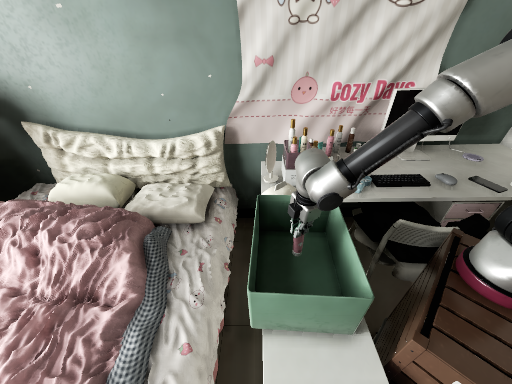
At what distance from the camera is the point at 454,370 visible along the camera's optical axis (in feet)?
1.442

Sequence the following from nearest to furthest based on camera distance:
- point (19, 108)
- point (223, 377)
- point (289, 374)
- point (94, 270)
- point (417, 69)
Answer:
point (289, 374), point (94, 270), point (223, 377), point (417, 69), point (19, 108)

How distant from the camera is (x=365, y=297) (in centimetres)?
52.5

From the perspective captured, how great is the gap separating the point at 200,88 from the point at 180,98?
0.162m

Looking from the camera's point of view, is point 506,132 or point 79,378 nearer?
point 79,378

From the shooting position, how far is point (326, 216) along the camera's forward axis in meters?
0.862

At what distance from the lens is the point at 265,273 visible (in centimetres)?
76.1

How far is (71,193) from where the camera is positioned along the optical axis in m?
1.414

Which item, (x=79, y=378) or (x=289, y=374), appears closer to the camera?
(x=289, y=374)

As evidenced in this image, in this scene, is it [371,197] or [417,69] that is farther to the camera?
[417,69]

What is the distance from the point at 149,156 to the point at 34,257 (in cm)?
83.3

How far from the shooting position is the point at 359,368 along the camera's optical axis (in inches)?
21.21

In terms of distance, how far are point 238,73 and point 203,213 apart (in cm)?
93.2

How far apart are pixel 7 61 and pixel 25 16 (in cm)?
34.1

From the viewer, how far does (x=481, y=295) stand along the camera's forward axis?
56.1cm

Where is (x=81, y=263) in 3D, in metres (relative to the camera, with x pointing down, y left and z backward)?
(0.330, 0.805, -0.966)

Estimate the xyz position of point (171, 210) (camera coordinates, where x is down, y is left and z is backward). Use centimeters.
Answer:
(11.6, 52.9, -131.0)

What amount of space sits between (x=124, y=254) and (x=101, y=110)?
1.118m

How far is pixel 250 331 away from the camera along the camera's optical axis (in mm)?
1268

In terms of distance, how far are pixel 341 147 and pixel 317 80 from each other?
523mm

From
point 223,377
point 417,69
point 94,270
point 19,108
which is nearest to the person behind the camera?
point 94,270

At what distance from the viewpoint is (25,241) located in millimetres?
986

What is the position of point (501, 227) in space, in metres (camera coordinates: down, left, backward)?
(0.089, -0.617, -0.526)
